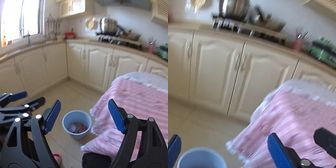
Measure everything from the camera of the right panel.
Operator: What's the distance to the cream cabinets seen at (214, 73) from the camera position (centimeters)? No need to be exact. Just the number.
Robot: 104
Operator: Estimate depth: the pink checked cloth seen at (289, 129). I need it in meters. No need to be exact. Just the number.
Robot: 0.29
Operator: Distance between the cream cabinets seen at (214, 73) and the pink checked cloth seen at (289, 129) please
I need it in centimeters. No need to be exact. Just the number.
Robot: 87
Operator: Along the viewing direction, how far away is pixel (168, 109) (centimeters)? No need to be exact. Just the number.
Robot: 110
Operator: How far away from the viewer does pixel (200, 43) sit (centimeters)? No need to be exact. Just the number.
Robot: 95
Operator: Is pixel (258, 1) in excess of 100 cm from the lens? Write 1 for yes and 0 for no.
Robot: 1
